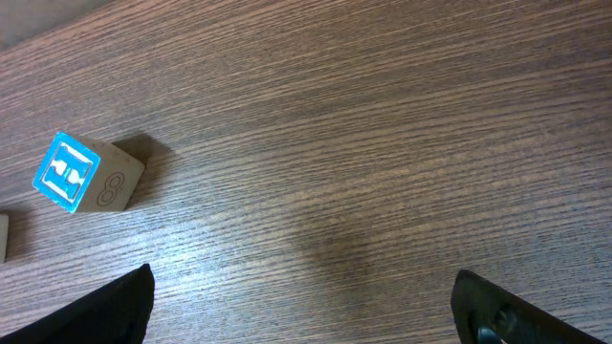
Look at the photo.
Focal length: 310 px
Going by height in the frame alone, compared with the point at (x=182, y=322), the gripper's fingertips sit higher.
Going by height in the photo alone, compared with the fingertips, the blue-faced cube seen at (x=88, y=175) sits higher.
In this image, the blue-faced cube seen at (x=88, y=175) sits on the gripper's left.
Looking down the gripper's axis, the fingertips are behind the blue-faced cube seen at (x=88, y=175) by 5.5 centimeters.
